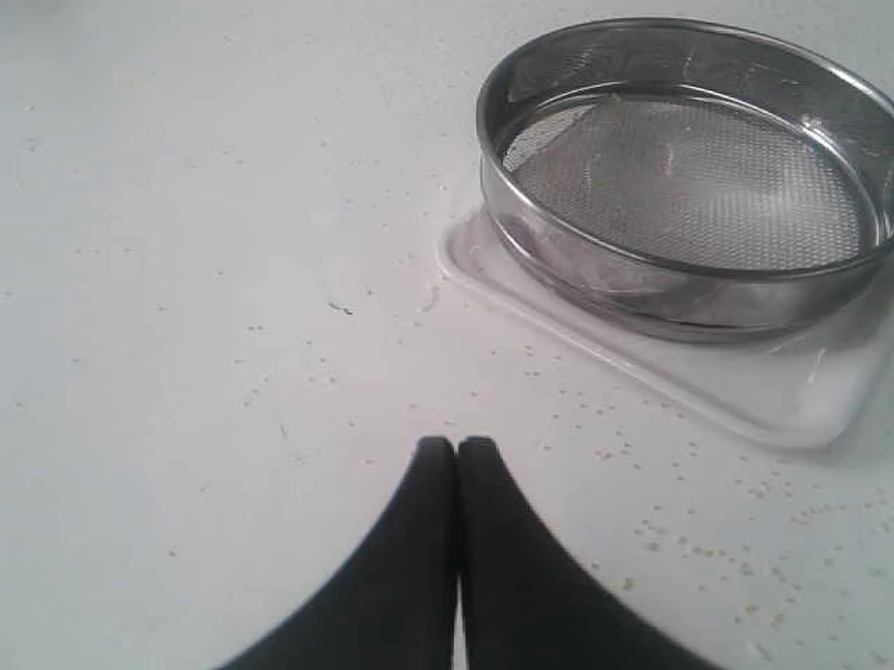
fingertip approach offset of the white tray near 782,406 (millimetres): 143
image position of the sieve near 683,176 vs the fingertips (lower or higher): higher
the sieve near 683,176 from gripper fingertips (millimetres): 301
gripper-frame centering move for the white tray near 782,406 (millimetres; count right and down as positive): (+133, +63)
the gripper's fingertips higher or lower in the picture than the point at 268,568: higher
